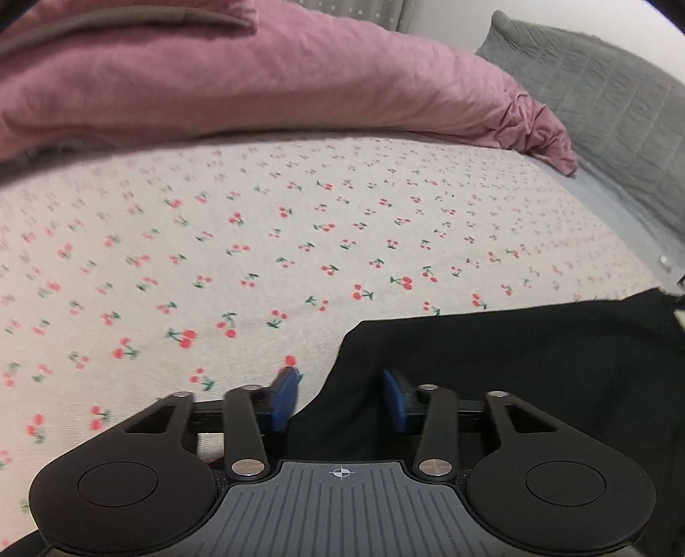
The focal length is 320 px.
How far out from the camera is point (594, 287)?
0.292 metres

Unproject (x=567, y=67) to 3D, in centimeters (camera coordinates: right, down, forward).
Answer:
(93.6, -95.2, 82.9)

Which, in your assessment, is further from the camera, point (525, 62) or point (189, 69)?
point (525, 62)

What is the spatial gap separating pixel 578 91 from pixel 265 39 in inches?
49.71

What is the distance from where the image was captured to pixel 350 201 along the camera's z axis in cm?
29.0

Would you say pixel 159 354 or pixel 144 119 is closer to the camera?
pixel 159 354

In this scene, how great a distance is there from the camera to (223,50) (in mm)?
285

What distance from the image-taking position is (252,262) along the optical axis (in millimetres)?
207

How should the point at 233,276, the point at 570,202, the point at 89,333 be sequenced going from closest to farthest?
the point at 89,333
the point at 233,276
the point at 570,202

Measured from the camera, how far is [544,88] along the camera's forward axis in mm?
955

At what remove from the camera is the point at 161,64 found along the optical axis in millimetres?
252

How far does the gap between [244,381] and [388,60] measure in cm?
49.3

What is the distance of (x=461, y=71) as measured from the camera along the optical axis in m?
0.516

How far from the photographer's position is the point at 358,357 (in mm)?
149

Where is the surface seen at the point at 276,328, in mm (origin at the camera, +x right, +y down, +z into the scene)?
(-38, 19, 173)

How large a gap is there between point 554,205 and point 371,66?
38.5 cm

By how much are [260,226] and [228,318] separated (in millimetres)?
93
